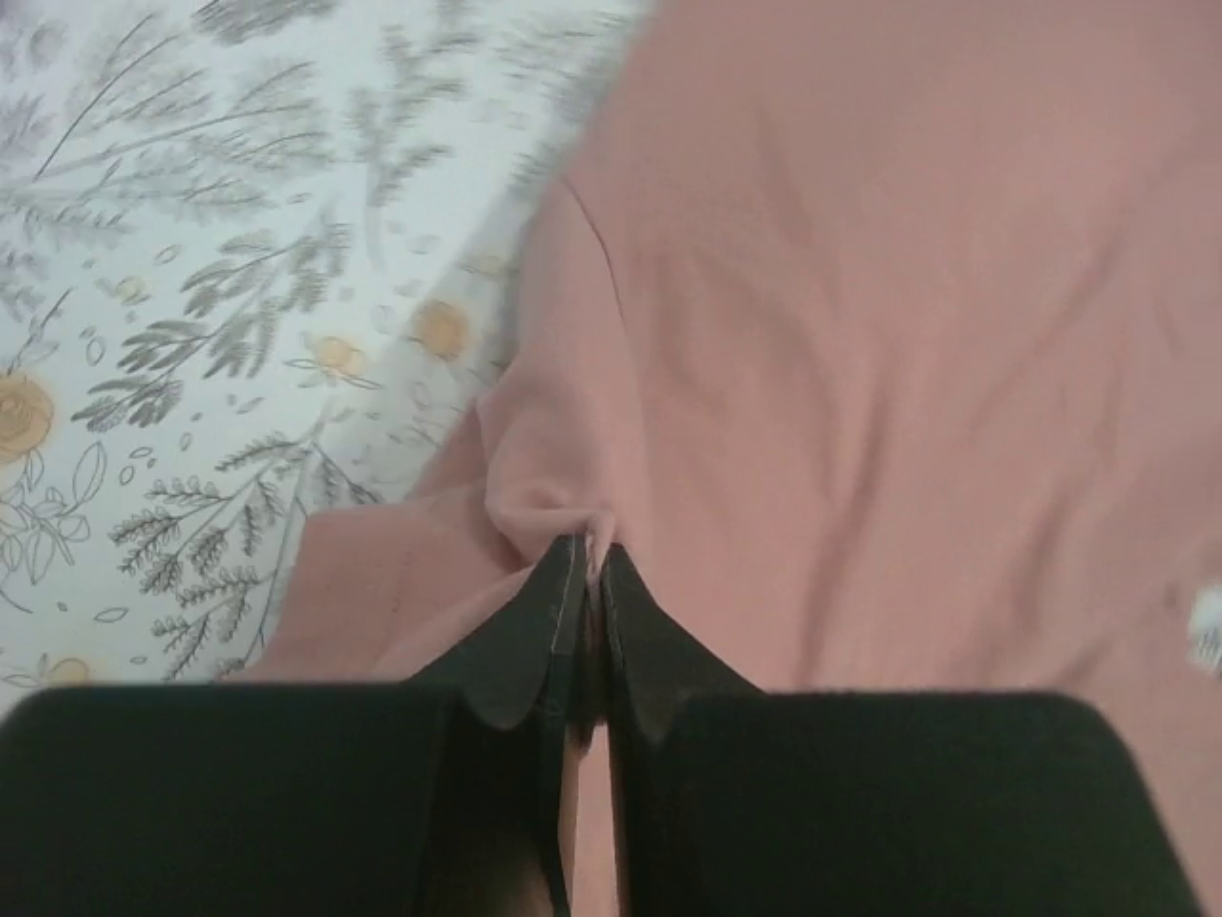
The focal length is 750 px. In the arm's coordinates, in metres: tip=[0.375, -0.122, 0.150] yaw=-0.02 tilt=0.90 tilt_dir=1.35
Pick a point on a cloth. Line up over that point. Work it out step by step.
Cloth: pixel (871, 291)
Spot straight below the gripper: (506, 514)
Error right in the picture ≈ 0.150 m
Error up in the picture ≈ 0.090 m
Picture right, in the arm's axes = (cos(yaw), sin(yaw)) = (cos(-0.02), sin(-0.02)) = (1.000, -0.020)
Picture up, in the arm's axes = (-sin(yaw), cos(yaw)) = (0.020, 1.000)
Move = error right · picture right + error up · picture up = 0.150 · (1.000, -0.020) + 0.090 · (0.020, 1.000) = (0.152, 0.087) m
New position = tip + move = (0.375, -0.122) + (0.152, 0.087) = (0.527, -0.035) m
Length of the move = √(0.152² + 0.087²) = 0.175 m
Lined up to begin with (within 0.02 m)? 0.175 ≥ 0.02, so no
